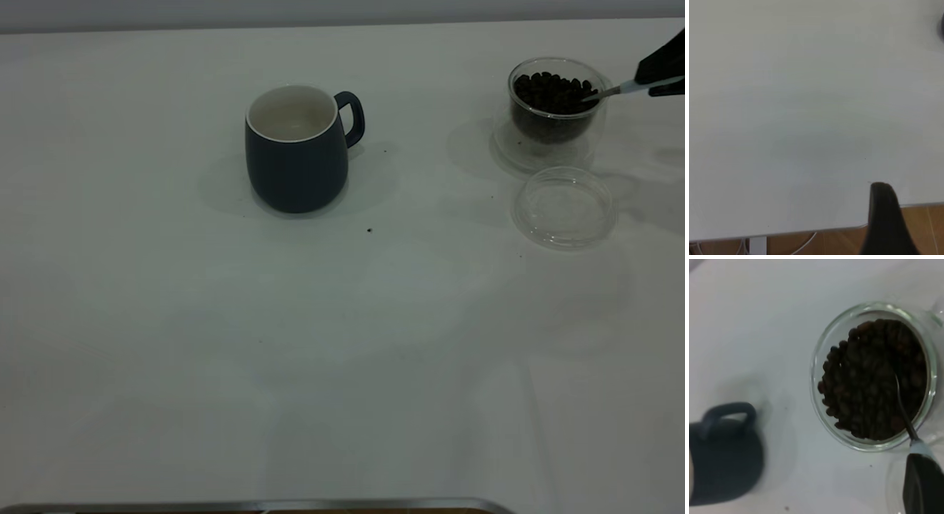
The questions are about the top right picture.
I'm trying to tell which is farther from the camera, point (768, 214) or point (703, 101).
I'd go with point (703, 101).
which of point (832, 108) and point (896, 232) does the camera see from farther away
Point (832, 108) sits farther back.
distance from point (768, 214) to point (706, 125)? No need to be exact.
That's roughly 15 centimeters.
Under 20 centimeters from the camera, point (706, 125)? Answer yes or no.
No
Point (918, 173) is how far from the camera? No need to be exact.
About 43 centimeters.
the depth at point (793, 150)? No need to be exact.
Approximately 45 centimeters.
